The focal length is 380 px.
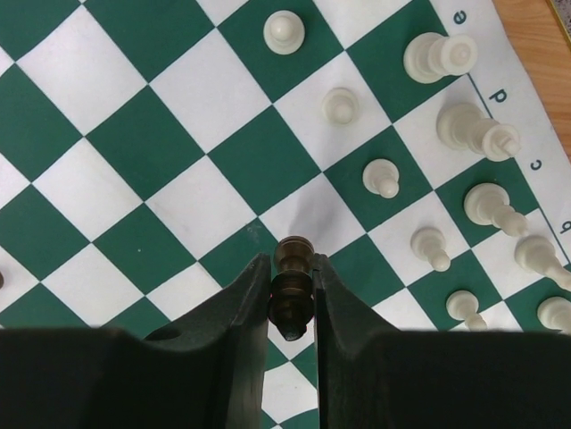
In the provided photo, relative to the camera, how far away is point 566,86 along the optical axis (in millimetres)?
157

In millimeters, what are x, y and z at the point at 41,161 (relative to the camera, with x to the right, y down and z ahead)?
(-110, -24, 178)

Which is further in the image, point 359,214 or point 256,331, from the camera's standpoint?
point 359,214

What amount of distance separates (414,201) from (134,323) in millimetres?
158

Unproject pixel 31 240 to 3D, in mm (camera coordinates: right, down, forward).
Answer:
(-123, 13, 193)

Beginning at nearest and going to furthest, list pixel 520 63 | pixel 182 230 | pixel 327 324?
1. pixel 327 324
2. pixel 520 63
3. pixel 182 230

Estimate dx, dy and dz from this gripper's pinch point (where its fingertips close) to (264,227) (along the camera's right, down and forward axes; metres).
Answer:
(-0.013, -0.012, 0.036)

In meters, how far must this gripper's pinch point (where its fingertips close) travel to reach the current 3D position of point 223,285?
0.061

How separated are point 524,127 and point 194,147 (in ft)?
0.480

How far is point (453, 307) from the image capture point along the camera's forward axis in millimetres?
191

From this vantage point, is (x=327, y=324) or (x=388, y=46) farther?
(x=388, y=46)

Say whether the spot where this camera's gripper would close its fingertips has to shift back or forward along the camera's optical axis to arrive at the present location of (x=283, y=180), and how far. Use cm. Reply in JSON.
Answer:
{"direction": "forward", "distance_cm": 2.7}

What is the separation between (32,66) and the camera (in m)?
0.164

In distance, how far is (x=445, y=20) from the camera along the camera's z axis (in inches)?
5.87

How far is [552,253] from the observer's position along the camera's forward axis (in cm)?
17.2

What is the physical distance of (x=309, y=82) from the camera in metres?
0.161

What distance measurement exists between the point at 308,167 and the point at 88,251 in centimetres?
11.6

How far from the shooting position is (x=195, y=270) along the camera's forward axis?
0.195 meters

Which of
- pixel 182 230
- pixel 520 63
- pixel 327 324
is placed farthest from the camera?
pixel 182 230

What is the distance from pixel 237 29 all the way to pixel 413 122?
8.3 cm

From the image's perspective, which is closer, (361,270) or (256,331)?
(256,331)

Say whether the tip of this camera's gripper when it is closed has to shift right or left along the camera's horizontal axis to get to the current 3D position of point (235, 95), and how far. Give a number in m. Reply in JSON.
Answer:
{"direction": "left", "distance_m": 0.024}

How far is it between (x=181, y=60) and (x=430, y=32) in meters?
0.101

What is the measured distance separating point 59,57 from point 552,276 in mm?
229

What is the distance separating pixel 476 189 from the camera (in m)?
0.169

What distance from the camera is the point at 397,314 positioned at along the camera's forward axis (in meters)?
0.200

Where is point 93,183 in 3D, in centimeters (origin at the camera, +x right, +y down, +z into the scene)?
(-8.8, -1.4, 18.1)
